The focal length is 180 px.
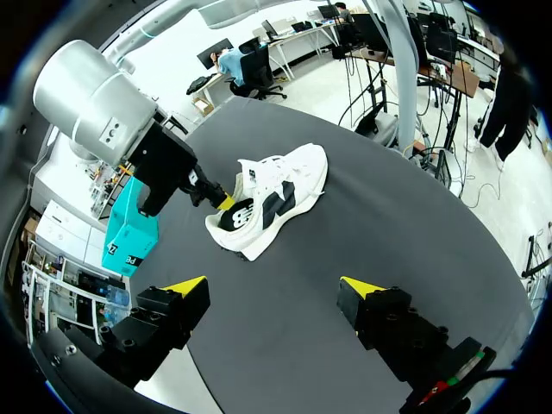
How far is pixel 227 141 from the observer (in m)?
0.66

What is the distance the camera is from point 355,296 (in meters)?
0.08

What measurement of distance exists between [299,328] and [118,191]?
408.5 cm

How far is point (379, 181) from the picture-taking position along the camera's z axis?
318mm

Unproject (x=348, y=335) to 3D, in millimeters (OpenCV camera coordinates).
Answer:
(118, 196, 222)

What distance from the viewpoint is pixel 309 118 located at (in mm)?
508

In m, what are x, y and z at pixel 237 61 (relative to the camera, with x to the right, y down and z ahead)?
(-0.447, -1.825, 1.629)

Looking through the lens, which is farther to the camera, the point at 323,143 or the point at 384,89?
the point at 384,89

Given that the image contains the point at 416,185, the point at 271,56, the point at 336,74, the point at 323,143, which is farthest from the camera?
the point at 271,56

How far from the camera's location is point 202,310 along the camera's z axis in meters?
0.09

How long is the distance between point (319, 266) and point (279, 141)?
0.37 meters

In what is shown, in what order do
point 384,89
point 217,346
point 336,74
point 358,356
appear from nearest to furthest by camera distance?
point 358,356 < point 217,346 < point 384,89 < point 336,74

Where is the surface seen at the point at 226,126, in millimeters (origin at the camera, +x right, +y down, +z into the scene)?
(-220, -391, 752)

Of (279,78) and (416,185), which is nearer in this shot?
(416,185)

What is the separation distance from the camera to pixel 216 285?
0.38m

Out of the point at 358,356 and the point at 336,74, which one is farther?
the point at 336,74

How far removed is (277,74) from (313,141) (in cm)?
348.2

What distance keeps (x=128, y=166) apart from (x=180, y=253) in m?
2.76

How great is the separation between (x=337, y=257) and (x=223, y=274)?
0.25 m

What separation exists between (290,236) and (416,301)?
267 millimetres

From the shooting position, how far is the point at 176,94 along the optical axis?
2.28 m

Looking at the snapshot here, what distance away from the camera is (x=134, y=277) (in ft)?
1.85

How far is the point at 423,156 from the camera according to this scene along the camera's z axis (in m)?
0.78
